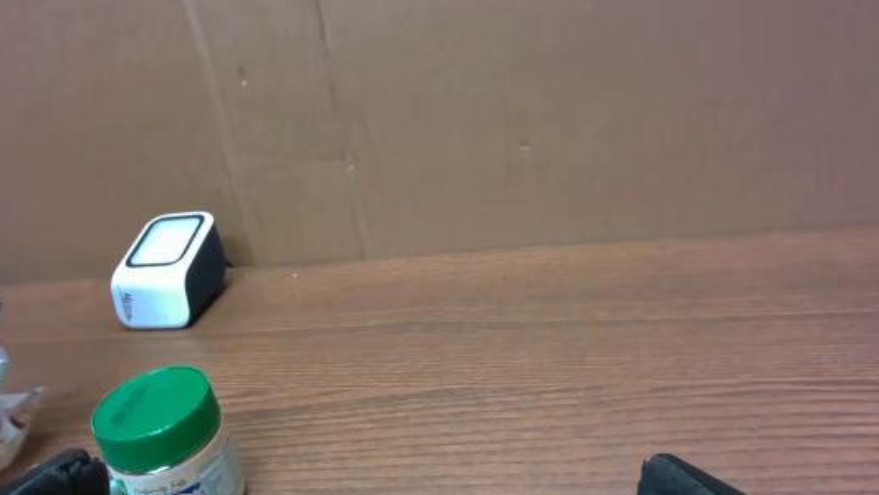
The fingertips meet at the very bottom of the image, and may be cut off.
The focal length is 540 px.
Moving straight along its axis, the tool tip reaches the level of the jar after 0.154 m.
